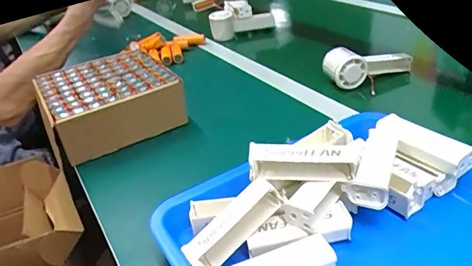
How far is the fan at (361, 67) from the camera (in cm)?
71.1
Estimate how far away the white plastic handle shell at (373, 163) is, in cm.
42.9
